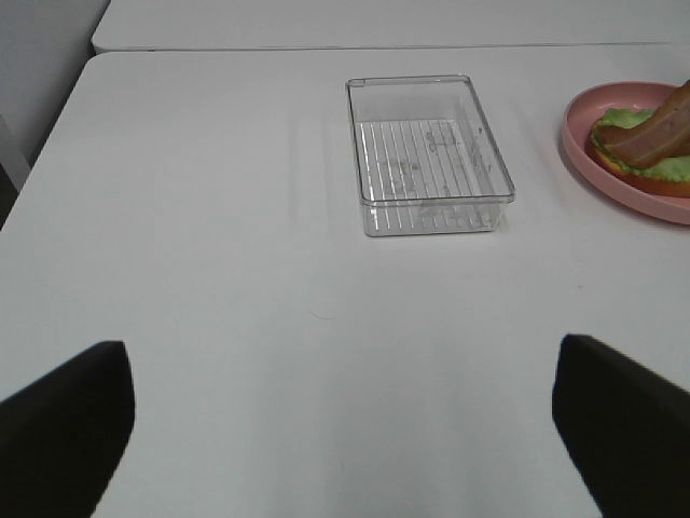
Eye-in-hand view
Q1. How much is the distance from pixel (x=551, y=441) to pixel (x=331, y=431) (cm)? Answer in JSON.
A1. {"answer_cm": 14.6}

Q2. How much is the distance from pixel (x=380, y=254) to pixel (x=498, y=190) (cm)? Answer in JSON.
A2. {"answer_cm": 12.4}

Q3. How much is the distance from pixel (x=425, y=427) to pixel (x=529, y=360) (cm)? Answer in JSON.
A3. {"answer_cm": 9.8}

